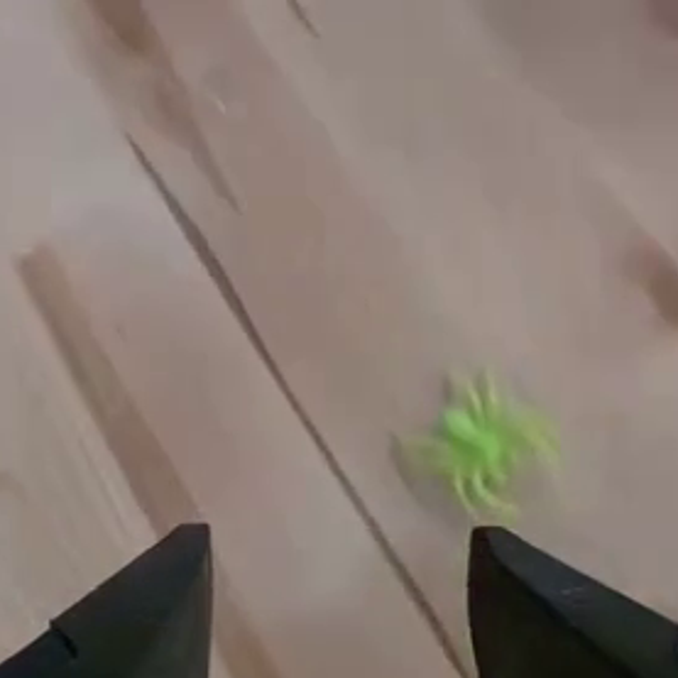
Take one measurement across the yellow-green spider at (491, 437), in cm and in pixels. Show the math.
Physical size ≈ 2.3 cm
Opposite edges: (450, 484), (519, 407)
Apparent size = sqrt((519 - 450)^2 + (484 - 407)^2) = 103 px
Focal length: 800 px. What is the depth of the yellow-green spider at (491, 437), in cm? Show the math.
Depth = focal length * physical size / apparent size = 800 * 2.3 / 103 = 17.9 cm
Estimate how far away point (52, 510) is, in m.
0.196
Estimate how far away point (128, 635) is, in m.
0.073
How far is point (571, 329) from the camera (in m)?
0.175
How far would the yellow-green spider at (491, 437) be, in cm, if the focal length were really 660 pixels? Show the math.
Depth = focal length * physical size / apparent size = 660 * 2.3 / 103 = 14.7 cm
